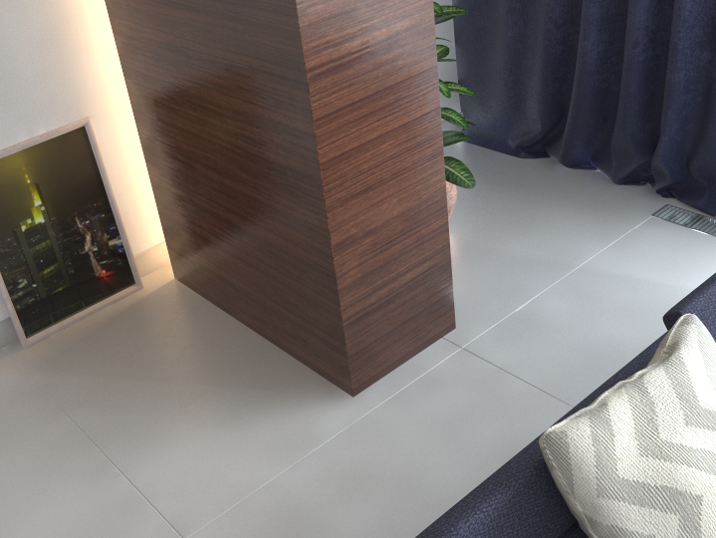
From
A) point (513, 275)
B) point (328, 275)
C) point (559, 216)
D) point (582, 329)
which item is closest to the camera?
point (328, 275)

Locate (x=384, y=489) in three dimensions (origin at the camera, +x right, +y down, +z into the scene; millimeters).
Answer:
(69, 582, 2367)

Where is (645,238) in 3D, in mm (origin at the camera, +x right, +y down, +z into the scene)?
(1039, -112, 3263)

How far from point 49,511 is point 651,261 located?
2.12m

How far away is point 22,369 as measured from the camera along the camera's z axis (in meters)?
2.99

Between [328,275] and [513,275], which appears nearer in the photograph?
[328,275]

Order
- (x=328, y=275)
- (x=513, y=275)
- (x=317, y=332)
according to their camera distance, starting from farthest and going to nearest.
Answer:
(x=513, y=275) → (x=317, y=332) → (x=328, y=275)

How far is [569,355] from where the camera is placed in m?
2.76

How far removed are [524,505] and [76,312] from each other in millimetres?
2123

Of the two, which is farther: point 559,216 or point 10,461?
point 559,216

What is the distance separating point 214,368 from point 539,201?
1505 mm

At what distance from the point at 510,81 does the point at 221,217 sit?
5.38ft

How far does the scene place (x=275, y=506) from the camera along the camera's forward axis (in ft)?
7.72

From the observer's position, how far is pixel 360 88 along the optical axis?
228 centimetres

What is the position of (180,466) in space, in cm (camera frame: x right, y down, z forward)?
(-51, 56, 251)

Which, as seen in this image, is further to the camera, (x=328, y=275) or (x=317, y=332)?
(x=317, y=332)

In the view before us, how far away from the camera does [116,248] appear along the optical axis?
3236 millimetres

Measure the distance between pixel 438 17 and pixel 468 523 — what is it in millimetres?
2070

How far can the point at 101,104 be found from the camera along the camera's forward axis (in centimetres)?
305

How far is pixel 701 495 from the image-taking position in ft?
4.93

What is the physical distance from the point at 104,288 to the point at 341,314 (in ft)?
3.79

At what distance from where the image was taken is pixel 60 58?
289 centimetres

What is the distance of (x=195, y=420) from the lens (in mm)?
2672
